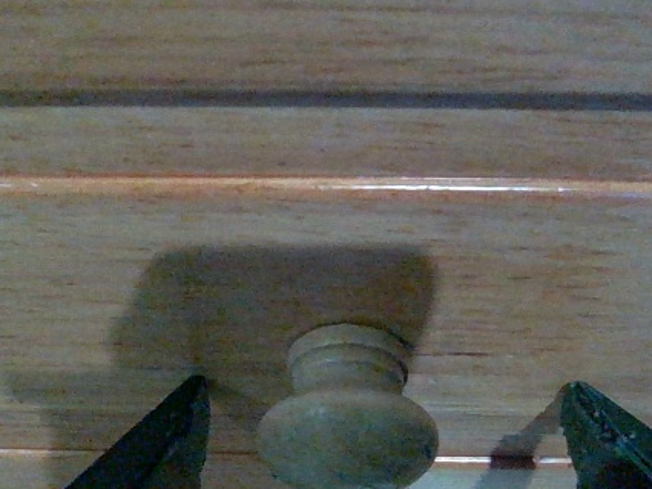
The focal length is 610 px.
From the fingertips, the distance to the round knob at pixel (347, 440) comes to 2.5 cm.
